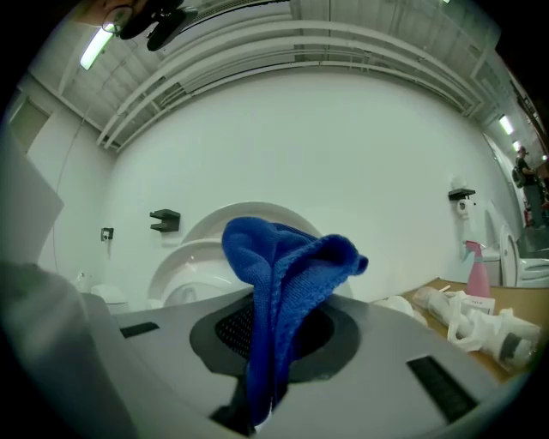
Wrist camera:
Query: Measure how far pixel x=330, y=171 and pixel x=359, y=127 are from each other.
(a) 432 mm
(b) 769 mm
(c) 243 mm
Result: a
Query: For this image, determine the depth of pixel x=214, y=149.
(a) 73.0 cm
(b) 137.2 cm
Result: a
